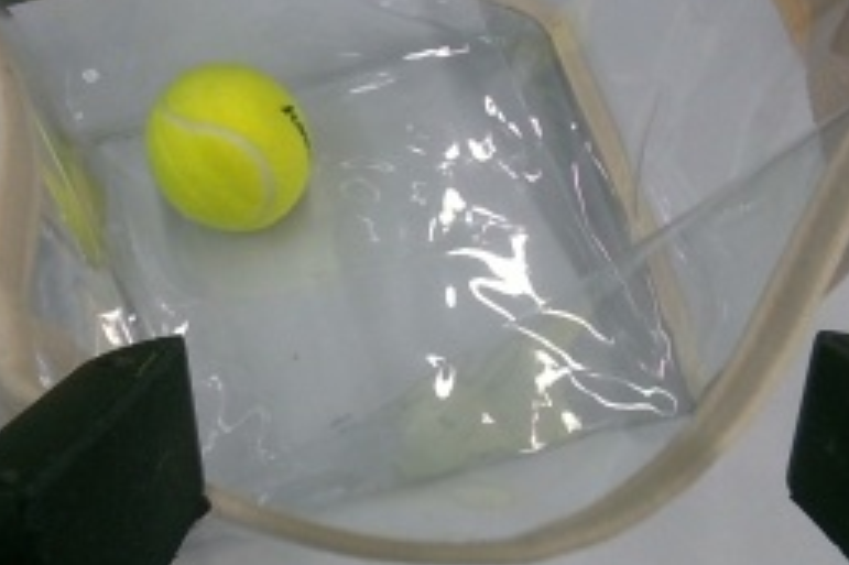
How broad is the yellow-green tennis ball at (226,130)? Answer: 6.5 cm.
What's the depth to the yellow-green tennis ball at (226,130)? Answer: 28.5 cm.
